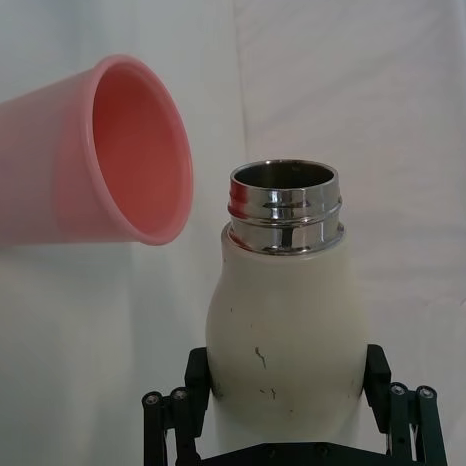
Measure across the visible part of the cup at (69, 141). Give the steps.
True size ≈ 5.4 cm
Endpoints: (68, 78), (71, 242)
Apparent size = sqrt((71 - 68)^2 + (242 - 78)^2) = 164 px
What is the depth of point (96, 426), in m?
0.208
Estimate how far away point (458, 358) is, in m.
0.448
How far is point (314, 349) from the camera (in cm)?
13.7
